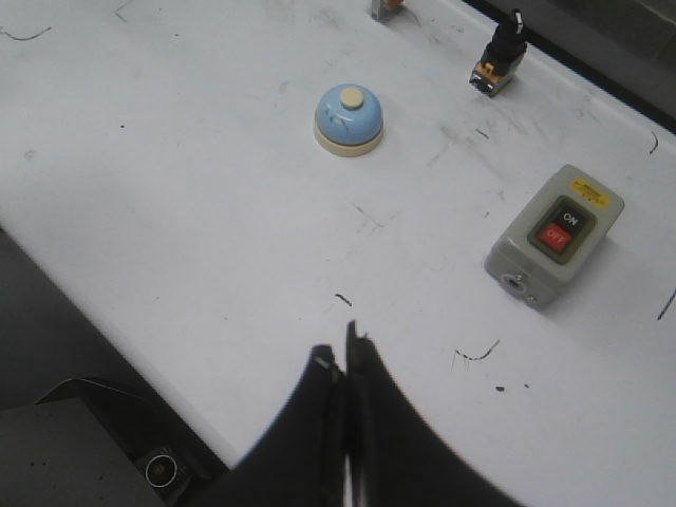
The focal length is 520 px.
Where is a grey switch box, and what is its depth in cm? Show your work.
Position in the image: (536, 258)
Edge pixels: (509, 291), (597, 181)
Apparent span = sqrt((597 - 509)^2 + (291 - 181)^2) = 141 px
True span ≈ 10.7 cm
Depth = focal length * true span / apparent span = 520 * 10.7 / 141 = 39.5 cm
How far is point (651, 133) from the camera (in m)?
0.50
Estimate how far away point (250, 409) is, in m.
0.36
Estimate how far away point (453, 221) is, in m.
0.44
